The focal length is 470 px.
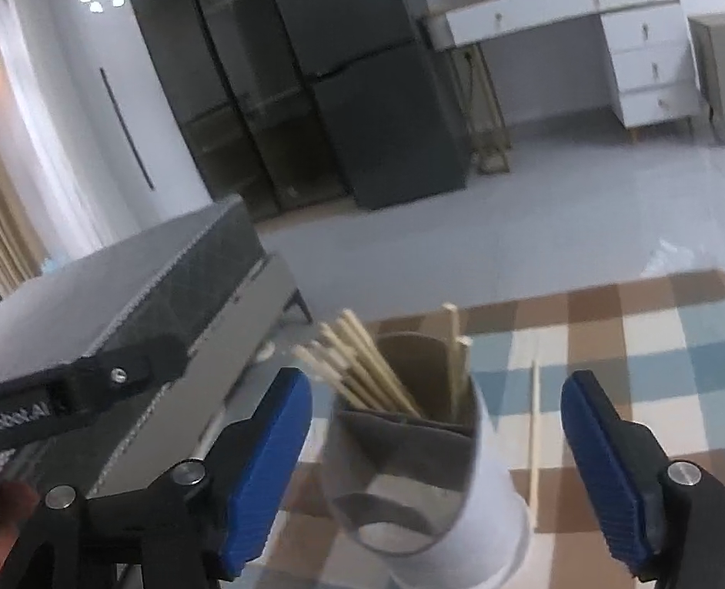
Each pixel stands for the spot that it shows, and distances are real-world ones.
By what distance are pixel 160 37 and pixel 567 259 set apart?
2.076 meters

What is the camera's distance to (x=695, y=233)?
1025mm

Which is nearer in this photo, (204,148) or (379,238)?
(379,238)

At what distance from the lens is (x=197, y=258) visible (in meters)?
1.077

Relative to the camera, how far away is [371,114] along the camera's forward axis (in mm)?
1772

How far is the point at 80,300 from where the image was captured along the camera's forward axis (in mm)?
1108

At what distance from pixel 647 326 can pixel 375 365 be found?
1.029 ft

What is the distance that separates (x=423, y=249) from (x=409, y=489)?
4.313 ft

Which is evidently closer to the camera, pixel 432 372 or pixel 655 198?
pixel 432 372

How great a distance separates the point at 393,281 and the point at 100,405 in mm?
1342

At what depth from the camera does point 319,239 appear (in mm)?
2007

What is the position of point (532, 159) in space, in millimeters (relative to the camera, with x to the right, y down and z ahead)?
(717, -571, 1865)

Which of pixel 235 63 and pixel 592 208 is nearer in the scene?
pixel 592 208

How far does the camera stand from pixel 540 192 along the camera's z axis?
62.40 inches

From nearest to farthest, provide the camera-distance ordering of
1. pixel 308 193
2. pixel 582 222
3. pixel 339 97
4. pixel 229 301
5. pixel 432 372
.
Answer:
pixel 432 372 → pixel 229 301 → pixel 582 222 → pixel 339 97 → pixel 308 193

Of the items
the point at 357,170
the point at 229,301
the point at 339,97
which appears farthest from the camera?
the point at 357,170

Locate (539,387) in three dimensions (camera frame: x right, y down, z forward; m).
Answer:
(0.170, 0.094, 0.435)

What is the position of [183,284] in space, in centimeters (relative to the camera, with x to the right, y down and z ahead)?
(-40.9, -1.6, 102.9)

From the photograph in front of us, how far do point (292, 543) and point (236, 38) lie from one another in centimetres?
202.7

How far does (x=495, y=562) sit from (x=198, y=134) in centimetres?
232.2

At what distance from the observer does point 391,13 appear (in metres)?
1.508

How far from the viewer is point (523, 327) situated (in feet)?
1.699

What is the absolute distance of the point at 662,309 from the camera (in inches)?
17.16
